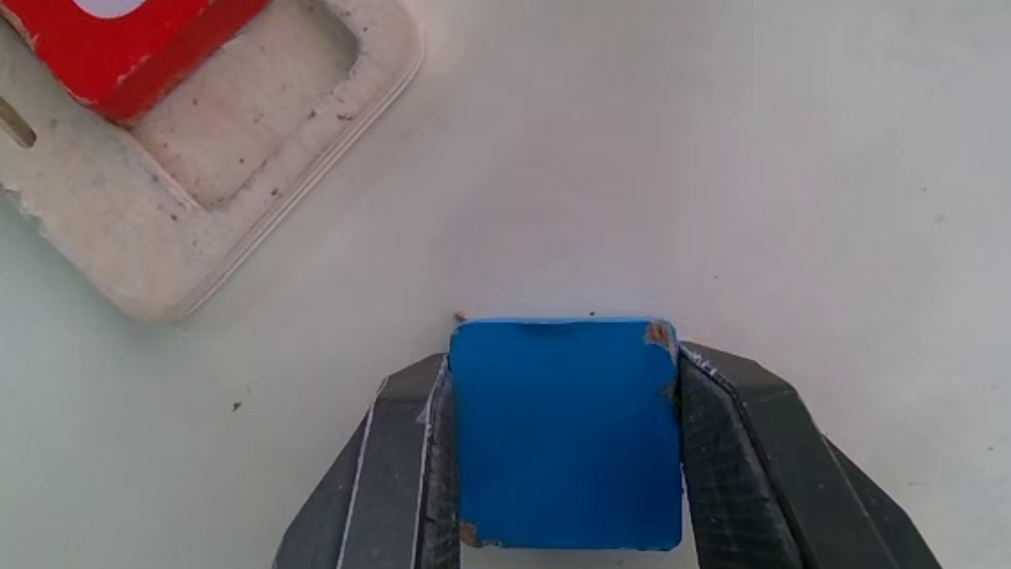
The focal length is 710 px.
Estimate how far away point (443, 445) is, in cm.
7.9
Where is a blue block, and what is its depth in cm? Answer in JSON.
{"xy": [567, 404], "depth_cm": 9.3}
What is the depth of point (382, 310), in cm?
10.6
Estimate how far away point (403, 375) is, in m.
0.089
